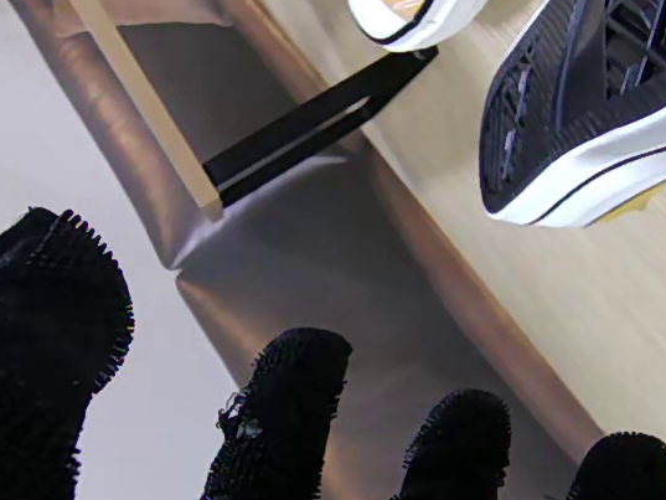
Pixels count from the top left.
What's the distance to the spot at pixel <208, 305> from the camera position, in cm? ~56 centimeters
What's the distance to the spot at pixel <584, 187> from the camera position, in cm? ~20 centimeters
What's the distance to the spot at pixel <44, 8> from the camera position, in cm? ~69 centimeters
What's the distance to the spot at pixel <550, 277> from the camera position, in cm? ~42 centimeters
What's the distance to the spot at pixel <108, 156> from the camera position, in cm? ~62 centimeters
